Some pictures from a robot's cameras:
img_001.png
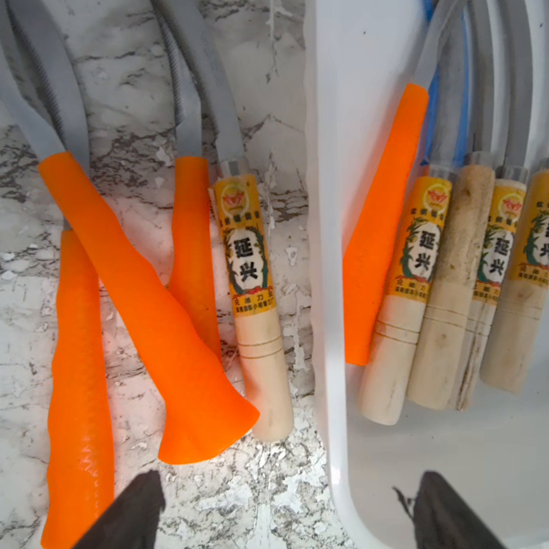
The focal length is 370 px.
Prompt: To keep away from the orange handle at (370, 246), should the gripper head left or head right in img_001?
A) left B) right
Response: A

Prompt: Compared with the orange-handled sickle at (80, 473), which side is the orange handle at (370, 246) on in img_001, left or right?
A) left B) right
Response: B

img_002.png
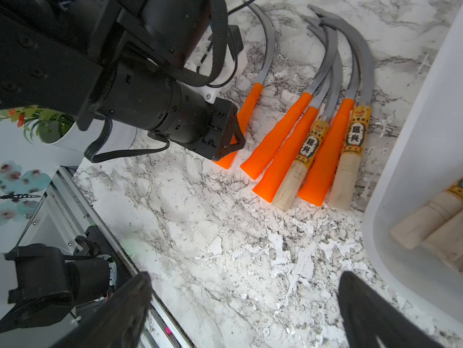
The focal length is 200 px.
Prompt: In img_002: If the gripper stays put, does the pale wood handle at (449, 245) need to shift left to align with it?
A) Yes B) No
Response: A

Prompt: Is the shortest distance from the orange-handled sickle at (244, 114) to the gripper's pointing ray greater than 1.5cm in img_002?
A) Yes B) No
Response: A

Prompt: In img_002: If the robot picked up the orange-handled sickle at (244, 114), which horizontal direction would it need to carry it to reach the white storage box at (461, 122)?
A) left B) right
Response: B

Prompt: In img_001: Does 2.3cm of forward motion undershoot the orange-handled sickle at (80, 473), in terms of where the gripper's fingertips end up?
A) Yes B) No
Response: A

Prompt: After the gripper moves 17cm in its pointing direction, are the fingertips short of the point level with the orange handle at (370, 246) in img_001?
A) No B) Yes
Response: A

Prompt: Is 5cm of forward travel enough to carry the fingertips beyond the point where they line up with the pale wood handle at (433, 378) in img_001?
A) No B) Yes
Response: A

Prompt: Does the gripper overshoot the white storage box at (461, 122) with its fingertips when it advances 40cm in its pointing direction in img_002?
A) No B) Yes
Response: B

